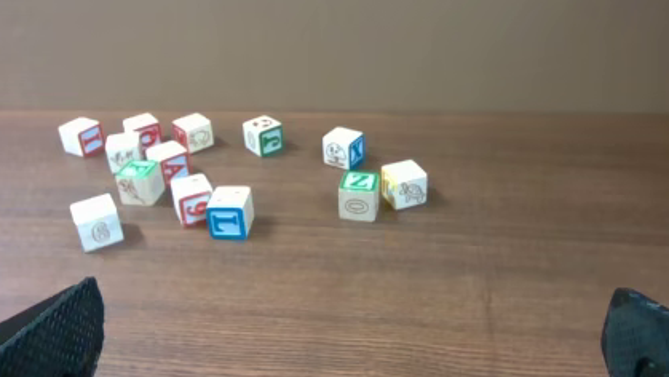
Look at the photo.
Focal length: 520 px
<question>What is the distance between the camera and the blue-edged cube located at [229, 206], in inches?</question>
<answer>Somewhere near 16.1 in.</answer>
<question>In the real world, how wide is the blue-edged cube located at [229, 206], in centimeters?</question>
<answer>I'd say 3.6 cm.</answer>
